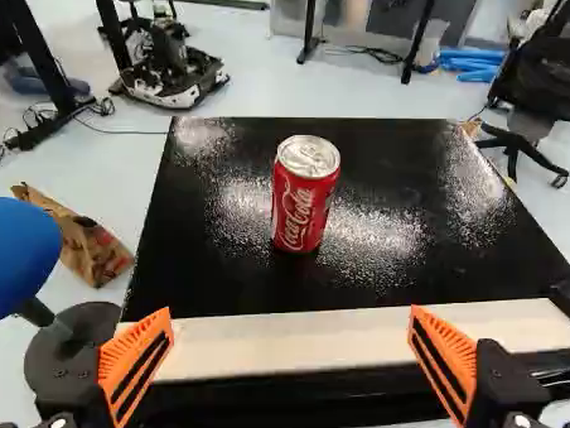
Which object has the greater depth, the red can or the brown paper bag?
the brown paper bag
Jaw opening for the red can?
approx. 5.4 cm
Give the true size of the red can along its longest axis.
approx. 11.5 cm
